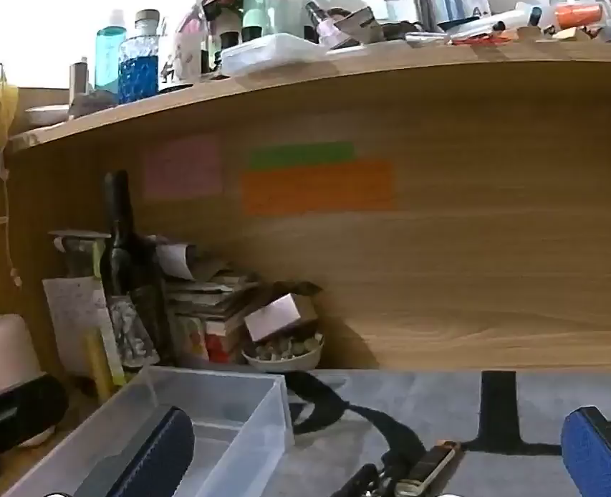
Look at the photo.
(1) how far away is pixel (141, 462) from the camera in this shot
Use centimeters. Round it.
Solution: Around 8cm.
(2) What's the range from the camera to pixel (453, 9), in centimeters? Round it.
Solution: The camera is 43cm from pixel (453, 9).
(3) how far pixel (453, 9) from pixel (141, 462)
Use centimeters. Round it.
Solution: Best guess: 51cm.
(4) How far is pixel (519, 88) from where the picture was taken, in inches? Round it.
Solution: About 15in.
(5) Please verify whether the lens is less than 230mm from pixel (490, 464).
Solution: No
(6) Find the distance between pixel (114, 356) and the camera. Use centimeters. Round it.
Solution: It's 53cm away.
